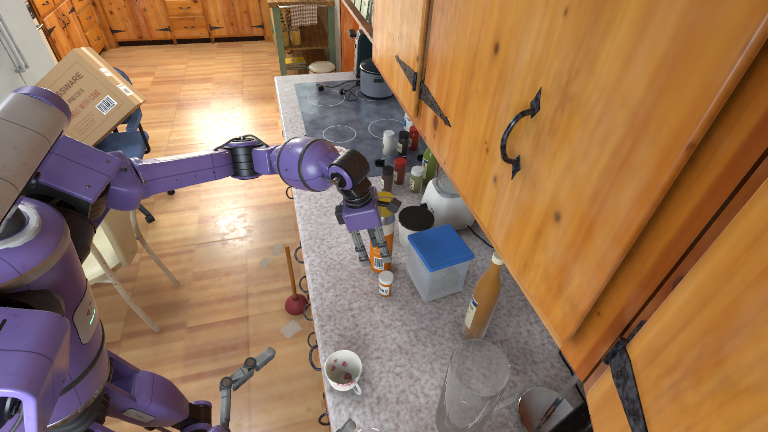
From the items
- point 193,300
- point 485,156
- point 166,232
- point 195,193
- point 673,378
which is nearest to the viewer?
point 673,378

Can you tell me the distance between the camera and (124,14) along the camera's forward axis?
4627 mm

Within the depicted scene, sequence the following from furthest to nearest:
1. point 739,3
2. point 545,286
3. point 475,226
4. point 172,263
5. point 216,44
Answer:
point 216,44 > point 172,263 > point 475,226 > point 545,286 > point 739,3

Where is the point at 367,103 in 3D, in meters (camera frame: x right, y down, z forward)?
(-0.083, -0.569, 2.018)

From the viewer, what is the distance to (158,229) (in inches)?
101.16

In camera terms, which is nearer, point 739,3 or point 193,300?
point 739,3

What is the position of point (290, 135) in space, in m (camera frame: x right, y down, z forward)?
(-0.413, -0.356, 1.765)

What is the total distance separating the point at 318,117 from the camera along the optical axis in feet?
6.188

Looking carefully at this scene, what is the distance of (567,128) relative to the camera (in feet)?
1.517

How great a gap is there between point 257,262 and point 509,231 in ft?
6.678

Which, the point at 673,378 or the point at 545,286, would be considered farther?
the point at 545,286

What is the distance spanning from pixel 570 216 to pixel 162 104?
4.231m

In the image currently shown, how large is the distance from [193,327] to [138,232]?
549 mm

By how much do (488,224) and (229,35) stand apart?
17.732 feet

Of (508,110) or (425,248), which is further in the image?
(425,248)

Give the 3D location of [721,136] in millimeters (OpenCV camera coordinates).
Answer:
(270, -64, 319)

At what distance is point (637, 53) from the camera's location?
361 mm

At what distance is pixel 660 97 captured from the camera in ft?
1.134

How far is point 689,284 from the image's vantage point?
1.073 feet

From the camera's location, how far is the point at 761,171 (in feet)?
0.965

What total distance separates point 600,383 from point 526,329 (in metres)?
0.650

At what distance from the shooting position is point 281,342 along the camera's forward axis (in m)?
2.011

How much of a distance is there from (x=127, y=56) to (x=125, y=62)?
19.0cm
